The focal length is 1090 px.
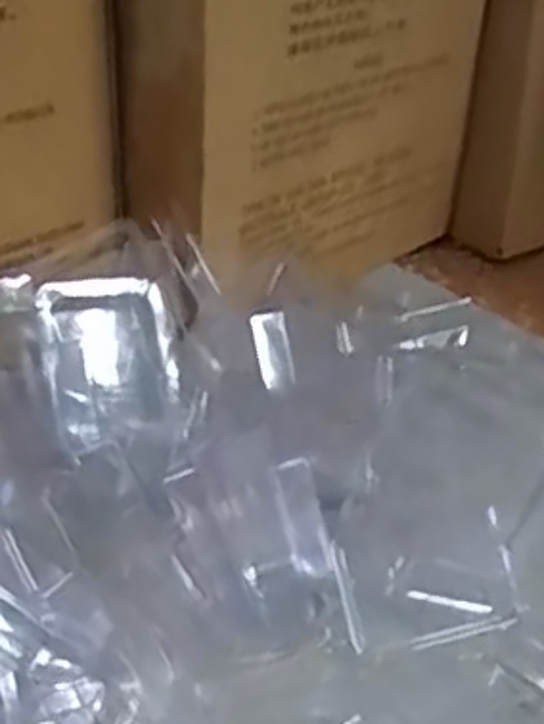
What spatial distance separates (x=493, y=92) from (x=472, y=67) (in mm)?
28

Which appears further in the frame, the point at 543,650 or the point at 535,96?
the point at 535,96

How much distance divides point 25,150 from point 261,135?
5.47 inches

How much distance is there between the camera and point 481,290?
0.852 metres

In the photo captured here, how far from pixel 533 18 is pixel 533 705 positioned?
20.00 inches

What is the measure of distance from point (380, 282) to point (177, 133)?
0.718 ft

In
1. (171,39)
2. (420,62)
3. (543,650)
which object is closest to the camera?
(543,650)

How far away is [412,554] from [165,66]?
1.030 ft

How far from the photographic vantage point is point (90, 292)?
624mm

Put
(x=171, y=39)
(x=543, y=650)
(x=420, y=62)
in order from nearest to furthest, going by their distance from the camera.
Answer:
(x=543, y=650), (x=171, y=39), (x=420, y=62)

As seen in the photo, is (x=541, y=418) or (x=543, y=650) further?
(x=541, y=418)

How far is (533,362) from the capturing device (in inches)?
27.36

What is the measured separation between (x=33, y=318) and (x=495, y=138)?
1.321 ft

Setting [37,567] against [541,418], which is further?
[541,418]

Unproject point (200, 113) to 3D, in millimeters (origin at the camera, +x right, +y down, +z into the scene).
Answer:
(-41, -143, 628)

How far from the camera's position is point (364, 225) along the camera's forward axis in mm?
787

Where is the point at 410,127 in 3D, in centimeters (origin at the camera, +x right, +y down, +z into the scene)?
(10.0, -16.8, 77.6)

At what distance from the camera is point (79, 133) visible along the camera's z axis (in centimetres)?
66.0

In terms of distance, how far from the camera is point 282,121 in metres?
0.670

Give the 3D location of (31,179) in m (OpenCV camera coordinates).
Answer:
(-0.141, -0.107, 0.645)

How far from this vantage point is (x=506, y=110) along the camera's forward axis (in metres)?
0.817

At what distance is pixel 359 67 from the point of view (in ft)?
2.323

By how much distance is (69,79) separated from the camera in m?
0.643
